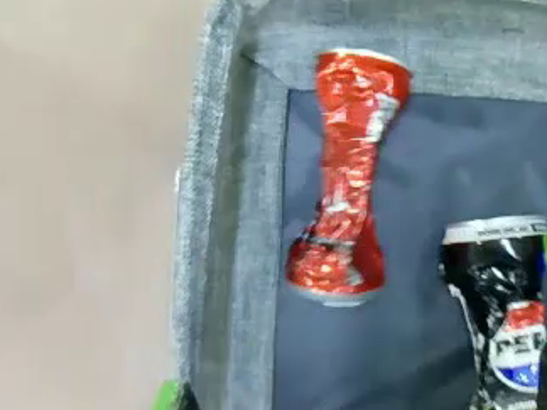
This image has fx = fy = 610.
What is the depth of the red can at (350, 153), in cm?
29.4
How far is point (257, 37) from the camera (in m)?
0.32
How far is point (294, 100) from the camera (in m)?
0.34
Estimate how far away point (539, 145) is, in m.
0.33
